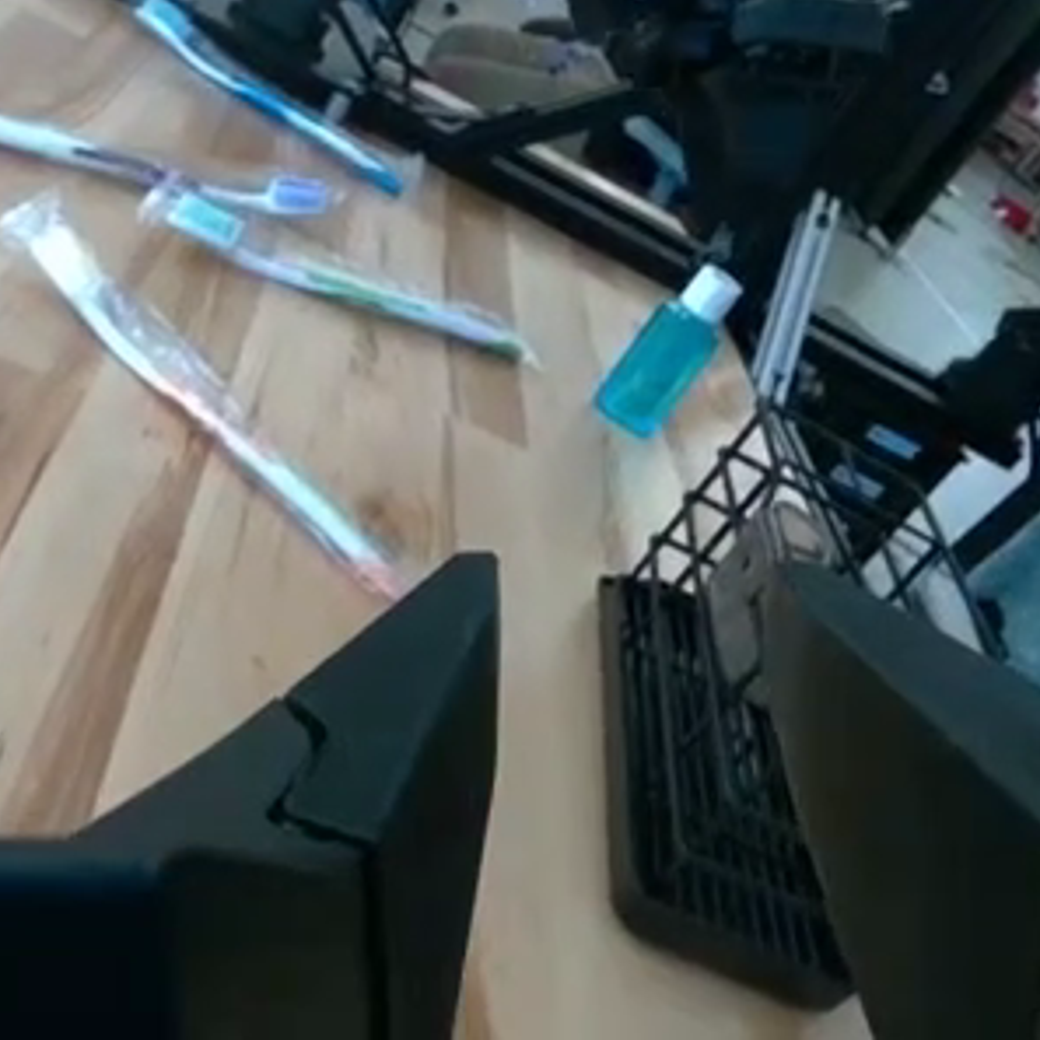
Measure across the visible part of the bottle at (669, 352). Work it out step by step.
True size ≈ 9.1 cm
Opposite edges: (617, 426), (725, 275)
Size in the image = √((725 − 617)² + (426 − 275)²) = 186 px
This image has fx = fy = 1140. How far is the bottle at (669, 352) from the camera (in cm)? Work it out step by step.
Distance = focal length × true size ÷ size in the image = 1140 × 9.1 ÷ 186 = 55.8 cm
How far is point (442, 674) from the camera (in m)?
0.078
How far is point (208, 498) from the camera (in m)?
0.367
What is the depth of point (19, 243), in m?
0.424
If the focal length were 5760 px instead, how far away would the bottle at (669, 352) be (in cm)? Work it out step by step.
Distance = focal length × true size ÷ size in the image = 5760 × 9.1 ÷ 186 = 281.8 cm
